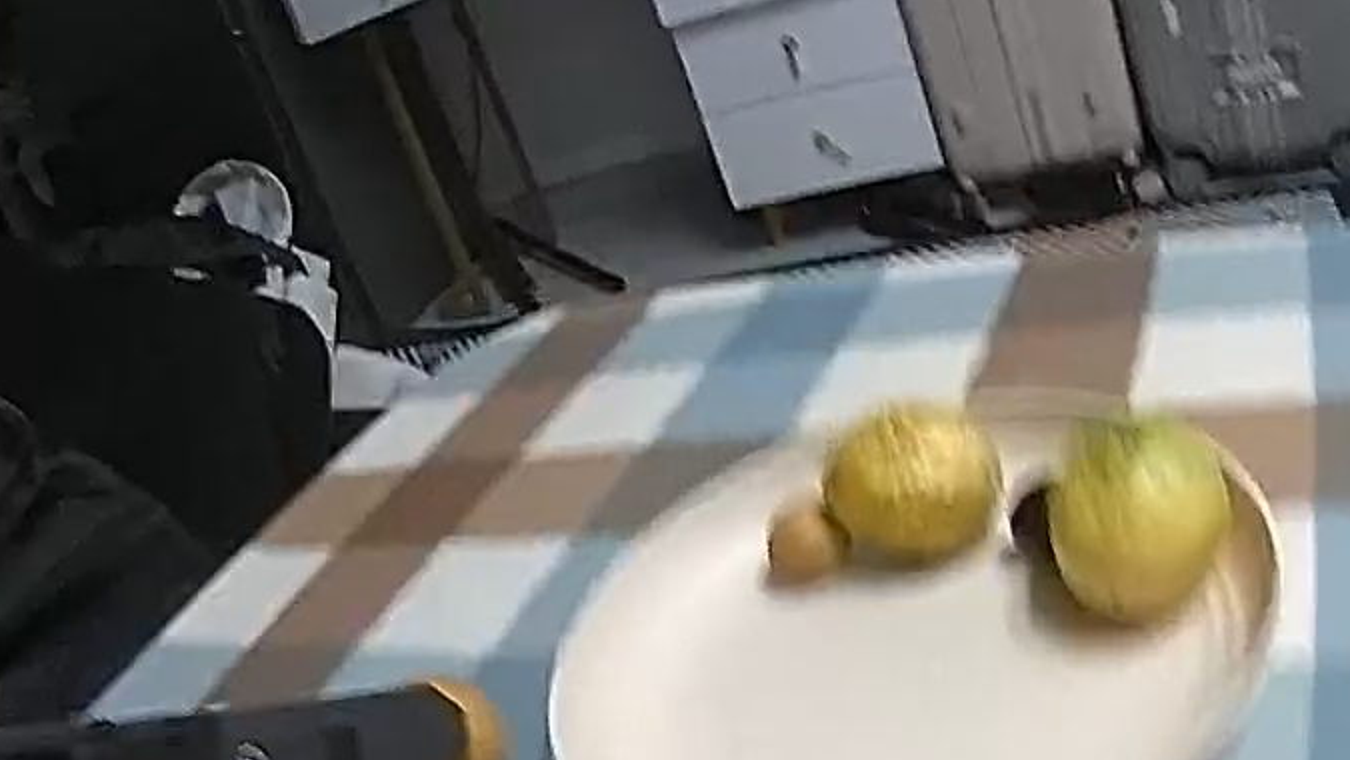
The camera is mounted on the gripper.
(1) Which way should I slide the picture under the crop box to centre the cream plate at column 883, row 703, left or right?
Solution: Left.
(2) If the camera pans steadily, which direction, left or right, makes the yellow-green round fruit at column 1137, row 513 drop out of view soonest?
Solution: Left.
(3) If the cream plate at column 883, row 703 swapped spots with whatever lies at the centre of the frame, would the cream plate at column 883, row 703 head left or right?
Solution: Left.
